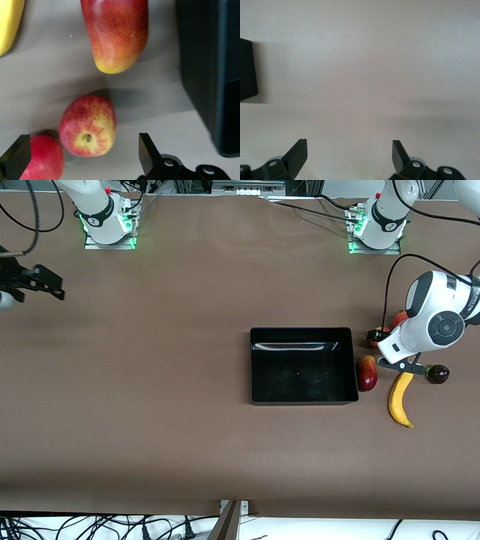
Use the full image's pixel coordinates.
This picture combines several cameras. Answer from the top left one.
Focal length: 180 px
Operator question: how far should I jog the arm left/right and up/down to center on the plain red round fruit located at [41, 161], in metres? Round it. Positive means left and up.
+0.06, -0.07
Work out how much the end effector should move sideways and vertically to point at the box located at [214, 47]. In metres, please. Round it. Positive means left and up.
-0.09, +0.08
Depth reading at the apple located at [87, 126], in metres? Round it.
0.20
